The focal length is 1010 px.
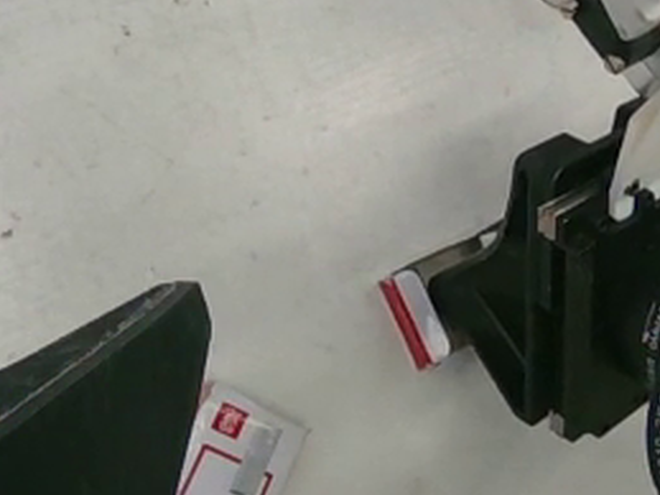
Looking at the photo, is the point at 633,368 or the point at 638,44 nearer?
the point at 638,44

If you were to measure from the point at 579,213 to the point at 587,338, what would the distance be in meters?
0.041

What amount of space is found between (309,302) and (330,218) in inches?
1.34

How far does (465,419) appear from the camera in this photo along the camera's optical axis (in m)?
0.396

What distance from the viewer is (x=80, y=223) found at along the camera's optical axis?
0.355 meters

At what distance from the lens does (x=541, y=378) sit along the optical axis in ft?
1.055

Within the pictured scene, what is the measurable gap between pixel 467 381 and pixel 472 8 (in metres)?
0.164

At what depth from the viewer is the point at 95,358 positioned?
117 mm

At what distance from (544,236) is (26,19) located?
199 mm

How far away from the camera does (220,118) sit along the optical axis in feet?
1.254

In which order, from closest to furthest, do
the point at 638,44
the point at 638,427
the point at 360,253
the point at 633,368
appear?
the point at 638,44
the point at 633,368
the point at 360,253
the point at 638,427

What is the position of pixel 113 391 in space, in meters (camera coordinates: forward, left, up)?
(0.119, 0.024, -0.016)

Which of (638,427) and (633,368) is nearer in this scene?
(633,368)

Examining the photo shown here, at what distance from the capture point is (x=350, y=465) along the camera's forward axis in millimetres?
375

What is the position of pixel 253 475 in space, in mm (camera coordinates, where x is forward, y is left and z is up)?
(349, 25, -77)

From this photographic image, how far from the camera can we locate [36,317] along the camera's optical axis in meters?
0.344

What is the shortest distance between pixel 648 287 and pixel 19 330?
0.659ft

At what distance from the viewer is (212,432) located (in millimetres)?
347

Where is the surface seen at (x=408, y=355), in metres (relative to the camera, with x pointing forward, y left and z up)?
(0.391, -0.031, -0.042)

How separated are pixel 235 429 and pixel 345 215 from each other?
0.308 ft

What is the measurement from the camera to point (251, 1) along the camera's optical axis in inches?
15.61

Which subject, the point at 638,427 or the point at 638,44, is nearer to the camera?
the point at 638,44

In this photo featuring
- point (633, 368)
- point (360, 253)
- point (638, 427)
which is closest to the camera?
point (633, 368)
